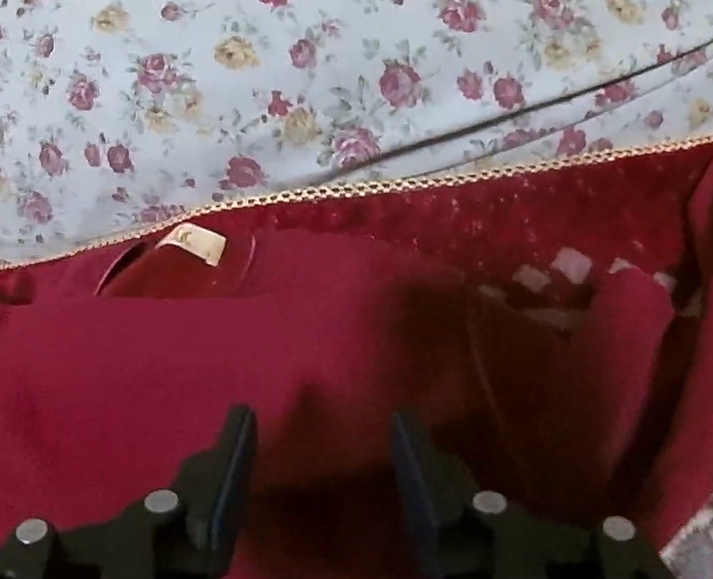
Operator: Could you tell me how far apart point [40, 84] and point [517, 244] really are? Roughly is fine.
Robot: Around 14 inches.
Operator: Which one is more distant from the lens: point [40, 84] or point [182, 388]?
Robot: Point [40, 84] is further.
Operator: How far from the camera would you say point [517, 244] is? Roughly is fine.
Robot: Estimated at 9 inches.
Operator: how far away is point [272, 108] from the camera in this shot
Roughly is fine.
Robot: I'd say 10 inches.
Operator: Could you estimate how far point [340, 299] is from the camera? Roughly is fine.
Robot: Close to 7 inches.
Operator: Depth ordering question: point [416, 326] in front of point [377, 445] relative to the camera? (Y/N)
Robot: N
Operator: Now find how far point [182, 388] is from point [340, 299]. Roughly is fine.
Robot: My estimate is 3 inches.
